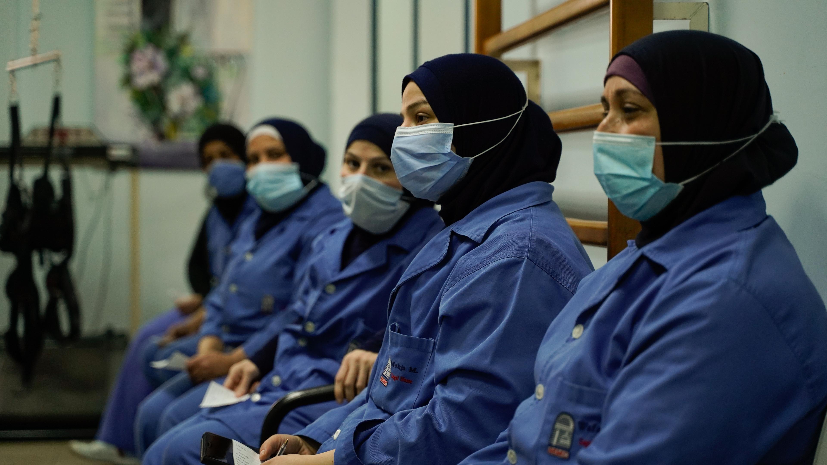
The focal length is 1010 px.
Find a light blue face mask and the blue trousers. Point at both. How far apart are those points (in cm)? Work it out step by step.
Light blue face mask: at (637, 170), depth ≈ 133.9 cm
Blue trousers: at (131, 386), depth ≈ 274.8 cm
Offset in the image plane ≈ 117.7 cm
Depth offset = 274.8 − 133.9 = 140.9 cm
Total distance = √(offset in the image plane² + depth offset²) = √(117.7² + 140.9²) = 183.6 cm
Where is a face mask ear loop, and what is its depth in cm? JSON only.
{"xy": [731, 155], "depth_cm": 131.4}
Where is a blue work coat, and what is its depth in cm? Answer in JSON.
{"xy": [331, 320], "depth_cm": 195.3}
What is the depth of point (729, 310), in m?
1.221
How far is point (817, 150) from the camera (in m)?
1.391
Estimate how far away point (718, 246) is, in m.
1.258
